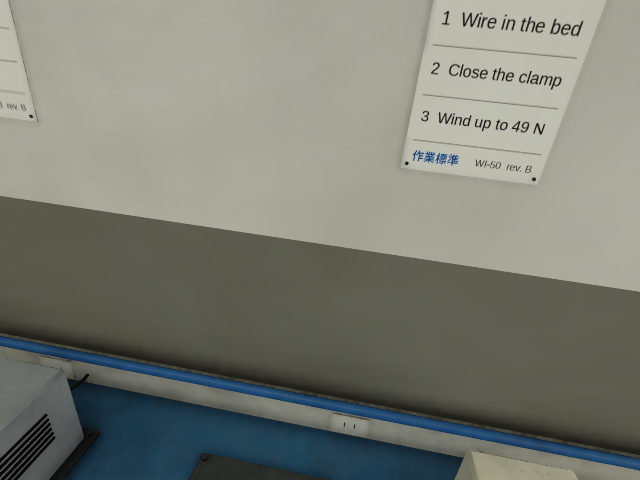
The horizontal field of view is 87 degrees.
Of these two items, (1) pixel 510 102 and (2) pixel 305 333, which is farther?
(2) pixel 305 333

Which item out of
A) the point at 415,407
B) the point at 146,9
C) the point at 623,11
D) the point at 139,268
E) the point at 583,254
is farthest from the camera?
the point at 415,407

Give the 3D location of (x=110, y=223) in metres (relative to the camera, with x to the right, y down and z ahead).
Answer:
(-0.413, -0.033, 0.662)

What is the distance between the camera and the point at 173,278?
695mm

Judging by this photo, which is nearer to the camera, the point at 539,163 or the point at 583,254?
the point at 539,163

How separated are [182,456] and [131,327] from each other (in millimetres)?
297

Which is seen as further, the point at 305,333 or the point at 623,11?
the point at 305,333

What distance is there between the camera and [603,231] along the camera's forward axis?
1.754 ft

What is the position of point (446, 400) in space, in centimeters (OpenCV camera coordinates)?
(27.2, 34.5, 72.1)

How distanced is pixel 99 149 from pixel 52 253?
28.1 centimetres

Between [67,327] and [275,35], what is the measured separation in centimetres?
79.9

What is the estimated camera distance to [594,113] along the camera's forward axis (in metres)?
0.472

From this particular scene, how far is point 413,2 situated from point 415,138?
177 mm

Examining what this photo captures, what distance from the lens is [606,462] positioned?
2.167ft

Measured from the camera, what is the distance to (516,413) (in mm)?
708

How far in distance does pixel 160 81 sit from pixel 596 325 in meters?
0.857

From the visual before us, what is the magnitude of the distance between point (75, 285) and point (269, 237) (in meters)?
0.473

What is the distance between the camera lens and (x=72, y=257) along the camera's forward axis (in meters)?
0.711

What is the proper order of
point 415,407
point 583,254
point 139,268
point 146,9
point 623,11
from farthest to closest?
1. point 415,407
2. point 139,268
3. point 583,254
4. point 146,9
5. point 623,11

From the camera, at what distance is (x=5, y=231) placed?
708 mm

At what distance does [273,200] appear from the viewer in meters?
0.594

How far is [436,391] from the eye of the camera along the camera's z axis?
0.715 meters

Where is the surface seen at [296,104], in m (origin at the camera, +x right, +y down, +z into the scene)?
(-0.037, -0.212, 0.524)
